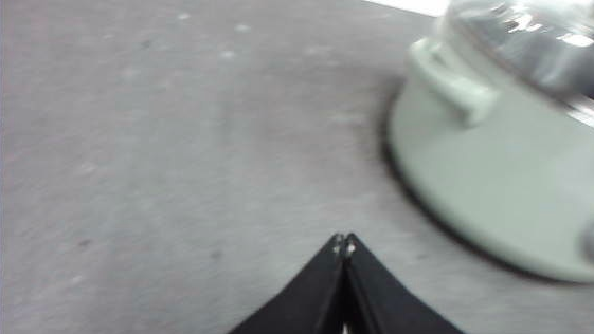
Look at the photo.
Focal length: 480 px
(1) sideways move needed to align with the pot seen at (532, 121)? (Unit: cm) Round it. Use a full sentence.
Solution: For the fingers to line up with the pot seen at (532, 121), the hand should shift 12 centimeters to the right.
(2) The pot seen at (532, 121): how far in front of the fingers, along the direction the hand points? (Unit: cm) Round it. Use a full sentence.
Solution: Along the gripper's pointing direction, the pot seen at (532, 121) lies ahead of the fingertips by 17 centimeters.
